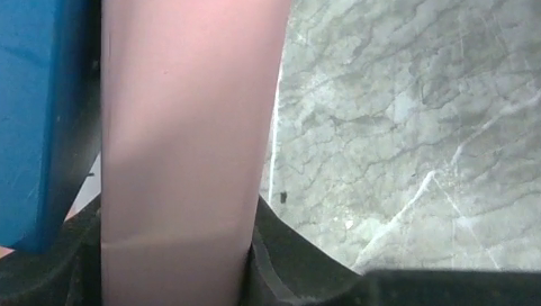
Of the pair point (63,57) and point (217,280), the one farther out is point (217,280).
The camera is separated from point (255,180) by 8.8 centimeters.
The camera is separated from point (459,54) by 19.3 centimeters.
The camera sees point (340,18) at a depth of 22.8 centimeters.
From the lens, point (89,102) is about 8.2 centimeters away.
The depth of point (177,125) is 7.9 centimeters.
